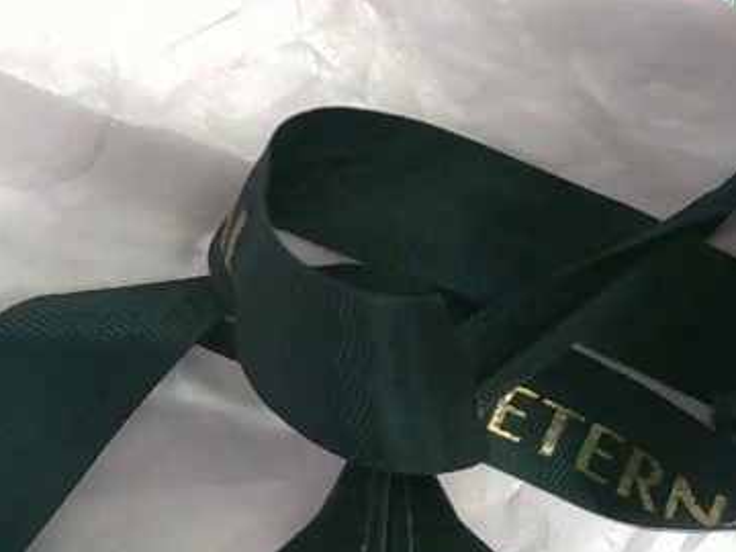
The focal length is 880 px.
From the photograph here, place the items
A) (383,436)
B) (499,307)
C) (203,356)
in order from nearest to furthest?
(383,436) → (499,307) → (203,356)

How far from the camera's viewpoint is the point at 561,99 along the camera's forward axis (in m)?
0.17

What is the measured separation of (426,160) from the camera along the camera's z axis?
0.526 ft

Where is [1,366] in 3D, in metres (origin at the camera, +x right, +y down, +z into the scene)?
(-0.065, 0.016, 0.157)

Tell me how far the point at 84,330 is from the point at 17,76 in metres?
0.05

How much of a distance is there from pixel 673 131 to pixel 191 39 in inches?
3.68

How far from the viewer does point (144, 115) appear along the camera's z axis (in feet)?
0.55

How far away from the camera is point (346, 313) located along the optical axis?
0.375 ft

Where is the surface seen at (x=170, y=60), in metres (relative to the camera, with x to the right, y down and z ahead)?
(-0.036, -0.040, 0.169)

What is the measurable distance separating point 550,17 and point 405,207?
0.05 m

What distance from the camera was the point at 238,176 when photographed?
6.65 inches

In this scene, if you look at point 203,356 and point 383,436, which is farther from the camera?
point 203,356

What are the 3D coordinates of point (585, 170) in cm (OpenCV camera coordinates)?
(4.2, -2.0, 16.9)

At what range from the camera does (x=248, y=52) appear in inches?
6.69

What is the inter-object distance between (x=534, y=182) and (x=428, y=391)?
61mm

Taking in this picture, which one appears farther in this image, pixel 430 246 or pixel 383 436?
pixel 430 246

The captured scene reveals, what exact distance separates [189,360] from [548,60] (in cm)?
8.9

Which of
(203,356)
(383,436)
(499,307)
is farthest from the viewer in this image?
(203,356)

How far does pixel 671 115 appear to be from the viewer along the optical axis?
170 millimetres

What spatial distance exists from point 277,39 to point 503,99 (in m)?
0.04

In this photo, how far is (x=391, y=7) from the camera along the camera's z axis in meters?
0.17

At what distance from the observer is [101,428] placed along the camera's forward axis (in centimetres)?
15.9
